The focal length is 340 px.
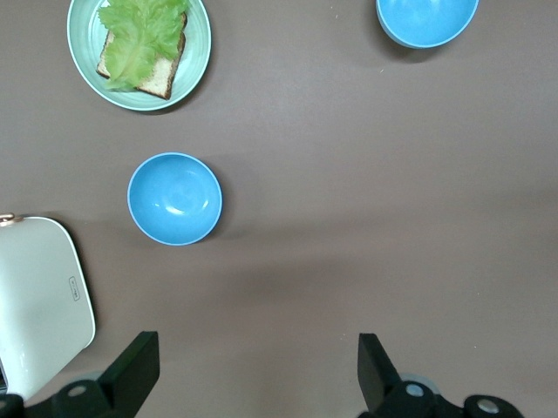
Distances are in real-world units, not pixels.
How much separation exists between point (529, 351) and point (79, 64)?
0.854 meters

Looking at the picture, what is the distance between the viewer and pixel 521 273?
0.558m

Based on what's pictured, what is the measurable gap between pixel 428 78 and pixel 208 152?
35.0 cm

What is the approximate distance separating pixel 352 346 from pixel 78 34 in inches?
25.27

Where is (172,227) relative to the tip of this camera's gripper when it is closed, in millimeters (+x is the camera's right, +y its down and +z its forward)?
(-156, -40, 349)

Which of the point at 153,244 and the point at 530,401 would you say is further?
the point at 530,401

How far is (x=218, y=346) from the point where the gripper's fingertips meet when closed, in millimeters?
459

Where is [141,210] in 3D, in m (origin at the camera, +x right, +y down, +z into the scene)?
(-0.205, -0.004, 0.493)

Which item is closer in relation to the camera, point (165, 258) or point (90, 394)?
point (90, 394)

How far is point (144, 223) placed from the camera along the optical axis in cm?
49.3

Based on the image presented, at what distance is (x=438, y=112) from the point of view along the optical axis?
0.511 meters

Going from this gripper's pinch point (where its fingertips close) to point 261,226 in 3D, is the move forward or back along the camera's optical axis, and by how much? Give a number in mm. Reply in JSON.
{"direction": "forward", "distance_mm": 378}

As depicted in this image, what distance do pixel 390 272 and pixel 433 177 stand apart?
0.168 m

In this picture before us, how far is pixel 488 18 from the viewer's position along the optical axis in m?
0.488

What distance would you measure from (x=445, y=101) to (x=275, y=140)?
0.867 feet

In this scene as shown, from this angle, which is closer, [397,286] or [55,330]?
[55,330]

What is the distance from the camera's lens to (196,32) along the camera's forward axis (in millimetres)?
485

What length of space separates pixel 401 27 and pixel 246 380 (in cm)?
61.9

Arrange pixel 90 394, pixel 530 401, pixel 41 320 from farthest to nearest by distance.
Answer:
pixel 530 401 > pixel 41 320 > pixel 90 394

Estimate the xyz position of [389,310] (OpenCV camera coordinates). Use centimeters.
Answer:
(18.2, 16.5, 56.9)

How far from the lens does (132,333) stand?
57.6 centimetres

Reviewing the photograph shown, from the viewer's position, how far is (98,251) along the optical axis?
0.549 m

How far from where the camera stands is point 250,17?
488 mm

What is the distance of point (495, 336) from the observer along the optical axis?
22.77 inches

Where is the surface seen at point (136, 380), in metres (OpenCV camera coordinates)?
(-0.055, 0.064, 0.127)

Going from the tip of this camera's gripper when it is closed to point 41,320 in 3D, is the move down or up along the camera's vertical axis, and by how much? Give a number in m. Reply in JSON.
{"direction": "down", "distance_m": 0.080}

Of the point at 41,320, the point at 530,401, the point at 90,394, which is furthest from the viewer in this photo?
the point at 530,401
